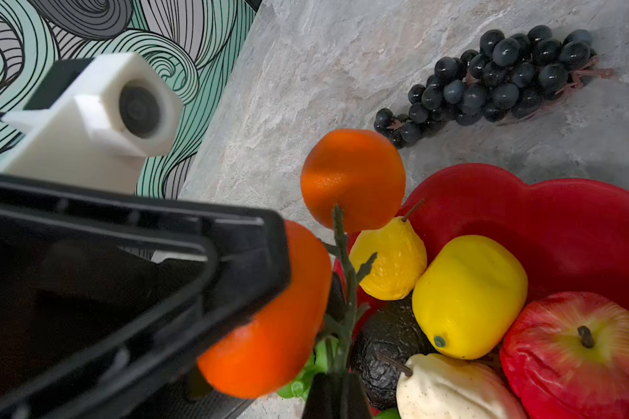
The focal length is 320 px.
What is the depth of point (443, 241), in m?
0.259
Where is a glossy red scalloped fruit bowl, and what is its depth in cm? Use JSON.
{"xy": [588, 238], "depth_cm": 19.5}
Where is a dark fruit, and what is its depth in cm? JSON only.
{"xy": [505, 54], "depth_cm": 24.0}
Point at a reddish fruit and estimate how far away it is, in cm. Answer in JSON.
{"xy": [582, 354], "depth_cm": 15.0}
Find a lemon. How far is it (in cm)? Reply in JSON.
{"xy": [470, 290], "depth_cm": 18.3}
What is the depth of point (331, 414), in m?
0.076
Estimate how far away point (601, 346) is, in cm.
15.1
